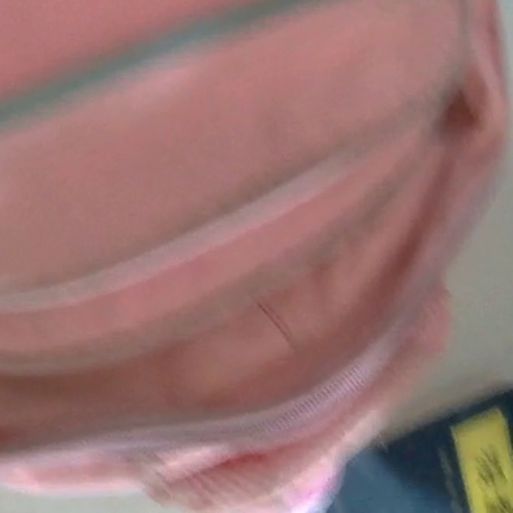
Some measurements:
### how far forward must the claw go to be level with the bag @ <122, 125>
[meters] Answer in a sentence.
I'd say 0.092 m.

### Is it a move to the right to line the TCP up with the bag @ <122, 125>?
No

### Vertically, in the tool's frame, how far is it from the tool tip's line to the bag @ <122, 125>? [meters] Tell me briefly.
Looks like 0.013 m up.

